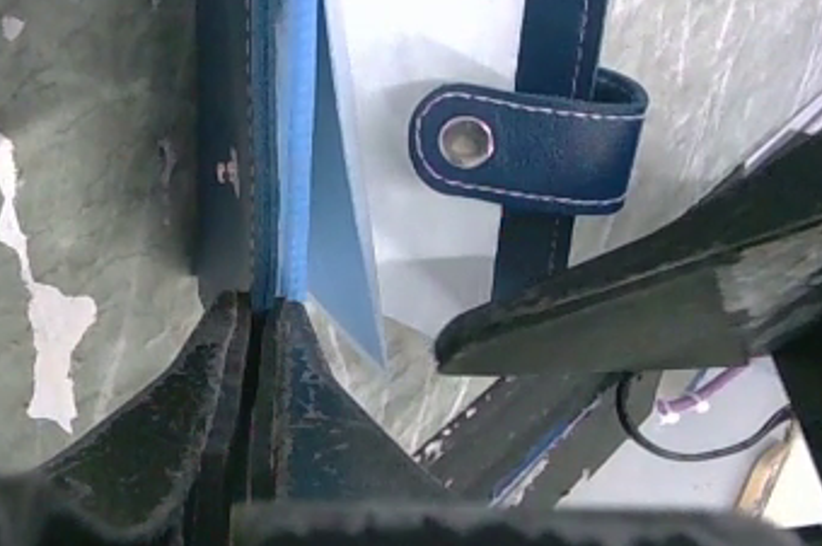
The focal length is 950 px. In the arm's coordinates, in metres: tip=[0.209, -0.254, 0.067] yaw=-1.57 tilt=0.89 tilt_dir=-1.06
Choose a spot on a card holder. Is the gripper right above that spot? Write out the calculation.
Card holder: pixel (417, 124)
Where the gripper would land: (83, 198)
Offset right in the picture ≈ 0.035 m
Offset up in the picture ≈ 0.022 m
Picture right, in the arm's axes = (cos(yaw), sin(yaw)) = (cos(-1.57), sin(-1.57)) = (0.001, -1.000)
Picture up, in the arm's axes = (-sin(yaw), cos(yaw)) = (1.000, 0.001)
Move = offset right * picture right + offset up * picture up = 0.035 * (0.001, -1.000) + 0.022 * (1.000, 0.001) = (0.022, -0.035) m
Target = tip + move = (0.209, -0.254) + (0.022, -0.035) = (0.231, -0.289) m
Distance to move = sqrt(0.022^2 + (-0.035)^2) = 0.041 m
Lined up (within 0.02 m)? 0.041 >= 0.02, so no
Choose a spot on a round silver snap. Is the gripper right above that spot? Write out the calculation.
Round silver snap: pixel (465, 138)
Where the gripper would land: (83, 198)
Offset right in the picture ≈ 0.039 m
Offset up in the picture ≈ 0.020 m
Picture right, in the arm's axes = (cos(yaw), sin(yaw)) = (cos(-1.57), sin(-1.57)) = (0.001, -1.000)
Picture up, in the arm's axes = (-sin(yaw), cos(yaw)) = (1.000, 0.001)
Move = offset right * picture right + offset up * picture up = 0.039 * (0.001, -1.000) + 0.020 * (1.000, 0.001) = (0.020, -0.039) m
Target = tip + move = (0.209, -0.254) + (0.020, -0.039) = (0.229, -0.293) m
Distance to move = sqrt(0.020^2 + (-0.039)^2) = 0.044 m
Lined up (within 0.02 m)? 0.044 >= 0.02, so no
